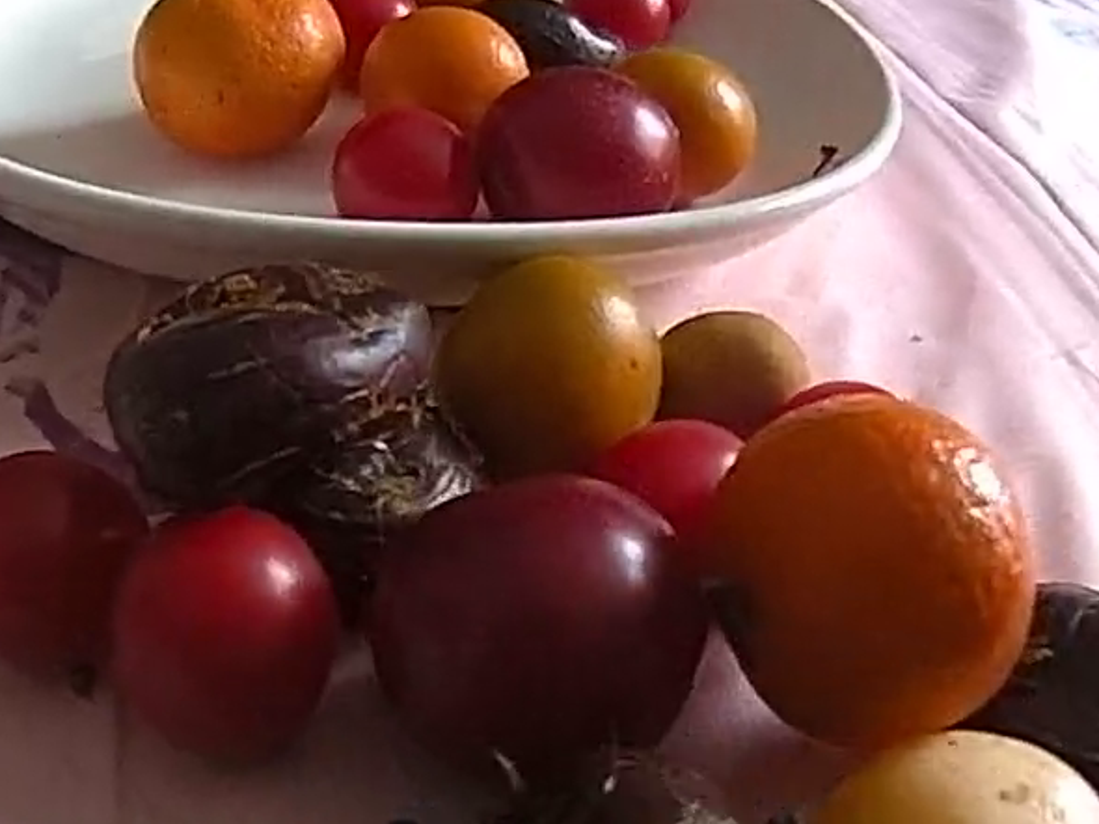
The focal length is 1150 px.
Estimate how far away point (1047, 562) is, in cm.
19.8
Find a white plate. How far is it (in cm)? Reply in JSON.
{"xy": [0, 66], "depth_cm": 24.6}
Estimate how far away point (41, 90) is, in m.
0.25
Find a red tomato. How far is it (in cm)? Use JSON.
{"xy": [228, 614], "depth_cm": 12.9}
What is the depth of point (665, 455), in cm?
16.3
